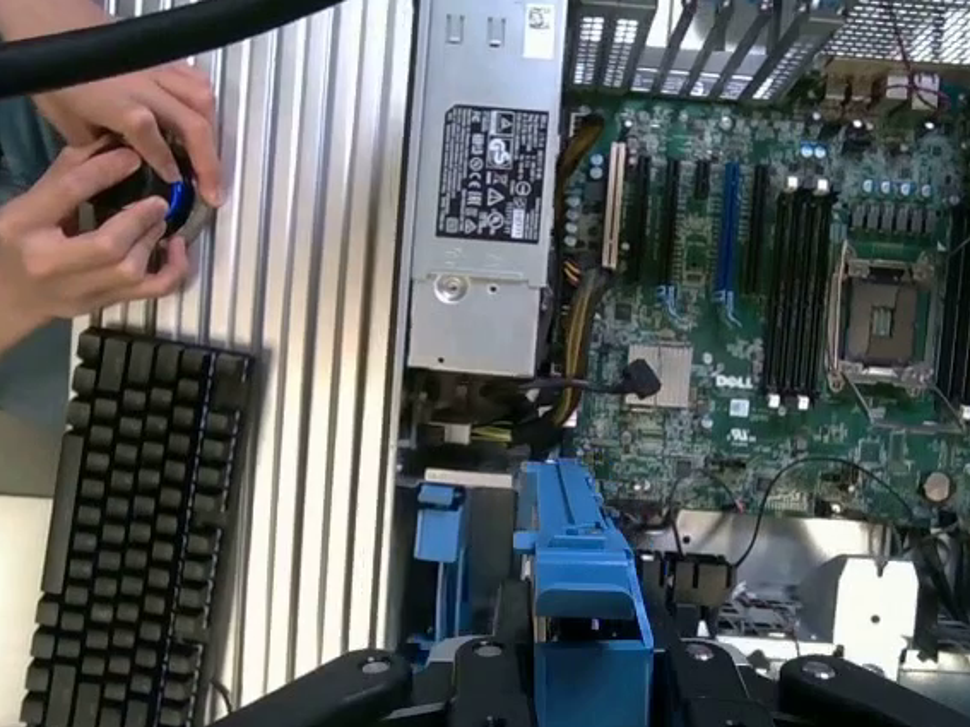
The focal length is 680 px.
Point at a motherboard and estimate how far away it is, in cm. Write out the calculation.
Position in the image: (810, 289)
Endpoints: (770, 509), (796, 99)
Apparent span = √((796 - 770)² + (509 - 99)²) = 411 px
Actual span ≈ 29.2 cm
Depth = focal length · actual span / apparent span = 680 · 29.2 / 411 = 48.3 cm
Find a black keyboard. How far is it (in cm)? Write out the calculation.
Position in the image: (118, 676)
Endpoints: (44, 572), (216, 598)
Apparent span = √((216 - 44)² + (598 - 572)²) = 174 px
Actual span ≈ 12.0 cm
Depth = focal length · actual span / apparent span = 680 · 12.0 / 174 = 46.9 cm
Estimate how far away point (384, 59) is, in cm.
49.5
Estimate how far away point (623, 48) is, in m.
0.409
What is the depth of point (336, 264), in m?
0.499
